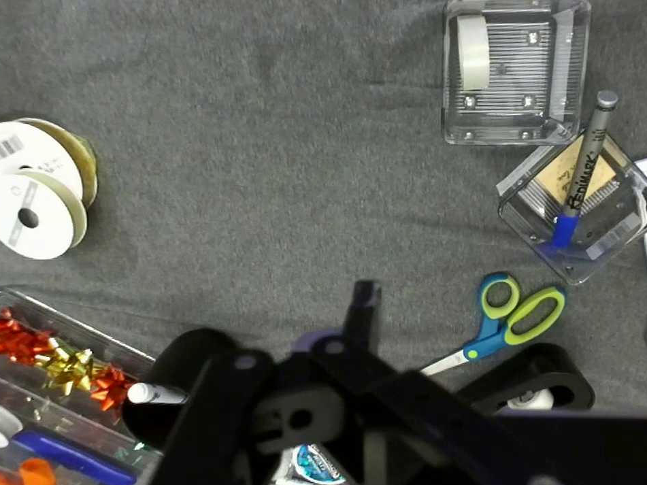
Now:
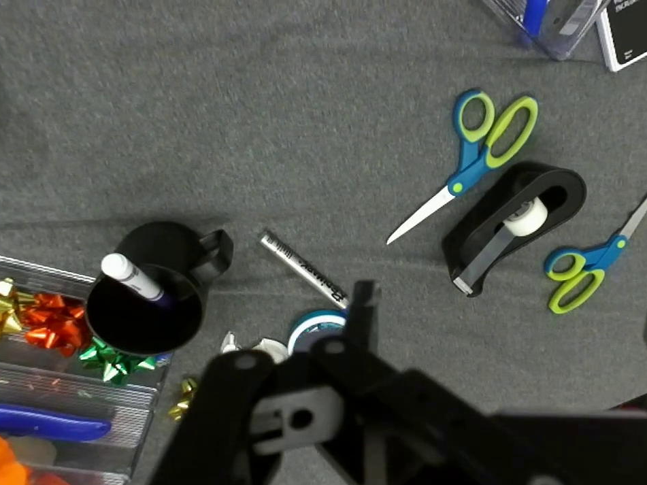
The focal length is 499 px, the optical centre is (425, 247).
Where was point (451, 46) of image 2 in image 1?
[485, 233]
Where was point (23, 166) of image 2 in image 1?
[117, 268]
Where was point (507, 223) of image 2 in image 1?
[510, 404]
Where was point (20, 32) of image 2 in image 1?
[133, 177]
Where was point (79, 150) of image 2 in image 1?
[158, 264]
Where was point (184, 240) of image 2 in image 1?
[216, 356]
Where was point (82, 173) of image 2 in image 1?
[158, 281]
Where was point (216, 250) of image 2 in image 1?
hidden
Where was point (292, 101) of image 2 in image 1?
[331, 256]
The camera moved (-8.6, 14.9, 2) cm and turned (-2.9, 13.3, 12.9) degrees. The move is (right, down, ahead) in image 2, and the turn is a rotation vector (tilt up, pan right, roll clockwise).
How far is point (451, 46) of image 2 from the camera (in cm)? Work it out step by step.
Same point in image 1: (485, 233)
Lens distortion: small
With the camera's turn undone = (485, 233) rotated by (2.9, -13.3, -12.9) degrees = (362, 208)
Parallax in y = 208 - 46 = 162 px
Pixels from centre = 208 - 247 = -39 px
Depth = (focal length · move down - pixels from centre · move ahead) / parallax = (499 · 14.9 - (-39) · 2) / 162 = (7435.1 - (-78)) / 162 = 7513.1 / 162 = 46.4 cm
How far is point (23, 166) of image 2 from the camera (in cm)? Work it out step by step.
Same point in image 1: (117, 268)
Lens distortion: small
With the camera's turn undone = (117, 268) rotated by (2.9, -13.3, -12.9) degrees = (-57, 341)
Parallax in y = 341 - 166 = 175 px
Pixels from centre = 341 - 247 = 94 px
Depth = (focal length · move down - pixels from centre · move ahead) / parallax = (499 · 14.9 - 94 · 2) / 175 = (7435.1 - 188) / 175 = 7247.1 / 175 = 41.4 cm
